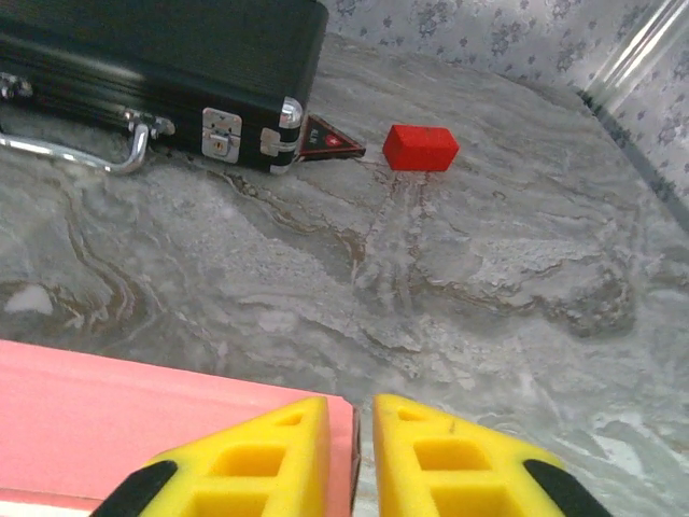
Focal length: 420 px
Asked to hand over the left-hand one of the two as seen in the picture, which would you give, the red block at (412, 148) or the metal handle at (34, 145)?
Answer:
the metal handle
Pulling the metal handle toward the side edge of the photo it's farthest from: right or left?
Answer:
right
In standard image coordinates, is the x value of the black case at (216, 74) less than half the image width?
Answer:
yes
